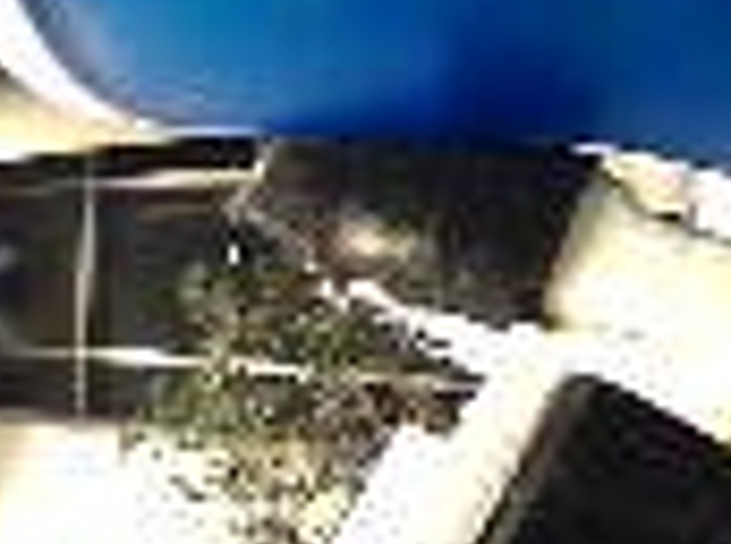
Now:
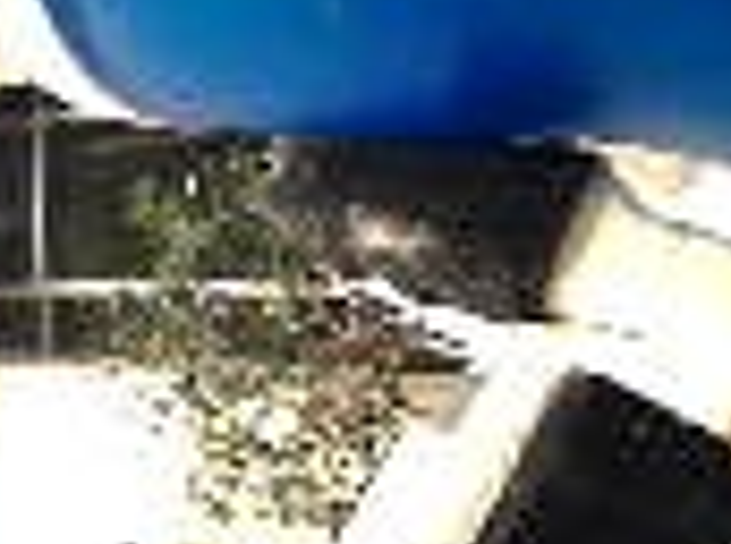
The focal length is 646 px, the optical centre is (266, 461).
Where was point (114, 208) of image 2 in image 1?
[162, 285]
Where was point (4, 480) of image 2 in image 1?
[29, 542]
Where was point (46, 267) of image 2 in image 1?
[87, 335]
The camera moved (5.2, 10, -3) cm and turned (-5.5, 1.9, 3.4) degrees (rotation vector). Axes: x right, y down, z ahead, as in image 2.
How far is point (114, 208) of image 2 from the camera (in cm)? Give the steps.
In image 1: (162, 285)
Lens distortion: too large to triangulate
Depth by eye ≈ 330.1 cm
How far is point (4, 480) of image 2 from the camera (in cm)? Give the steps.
In image 1: (29, 542)
Lens distortion: too large to triangulate
Depth by eye ≈ 354.1 cm
